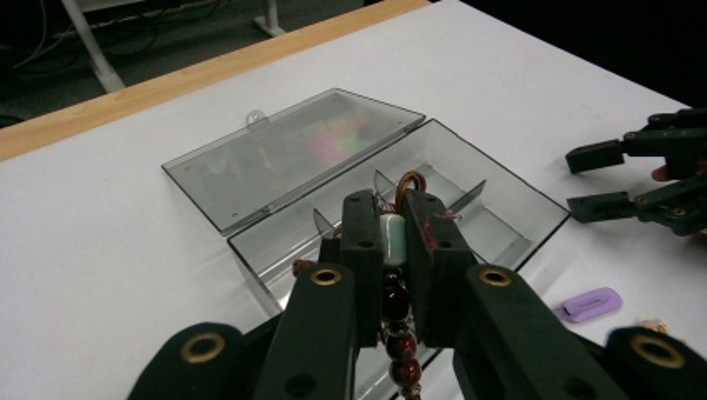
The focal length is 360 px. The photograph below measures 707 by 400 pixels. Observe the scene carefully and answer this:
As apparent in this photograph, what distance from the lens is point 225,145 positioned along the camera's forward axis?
1.024ft

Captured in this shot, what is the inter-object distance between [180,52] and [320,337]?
188.8 cm

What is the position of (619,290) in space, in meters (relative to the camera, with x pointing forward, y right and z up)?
(0.254, 0.188, -0.064)

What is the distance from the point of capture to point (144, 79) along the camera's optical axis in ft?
4.877

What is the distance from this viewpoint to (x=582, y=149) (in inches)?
11.99

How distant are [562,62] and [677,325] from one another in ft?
1.082

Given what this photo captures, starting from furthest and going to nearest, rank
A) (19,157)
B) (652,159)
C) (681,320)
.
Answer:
(652,159) > (19,157) > (681,320)

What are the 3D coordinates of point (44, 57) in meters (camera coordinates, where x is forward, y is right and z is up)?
(1.503, -1.296, 0.599)

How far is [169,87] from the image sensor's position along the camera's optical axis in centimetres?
39.0

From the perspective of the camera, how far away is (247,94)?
14.43 inches

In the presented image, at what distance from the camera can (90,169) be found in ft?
0.955

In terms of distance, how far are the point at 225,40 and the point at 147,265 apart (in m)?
1.745

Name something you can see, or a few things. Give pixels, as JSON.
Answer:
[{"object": "bead bracelet", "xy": [399, 320]}]

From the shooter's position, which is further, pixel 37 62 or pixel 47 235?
pixel 37 62

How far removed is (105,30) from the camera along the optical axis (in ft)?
5.571

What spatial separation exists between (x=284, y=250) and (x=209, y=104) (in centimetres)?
18.8

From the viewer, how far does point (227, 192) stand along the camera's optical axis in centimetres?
27.9

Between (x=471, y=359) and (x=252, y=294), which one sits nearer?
(x=471, y=359)
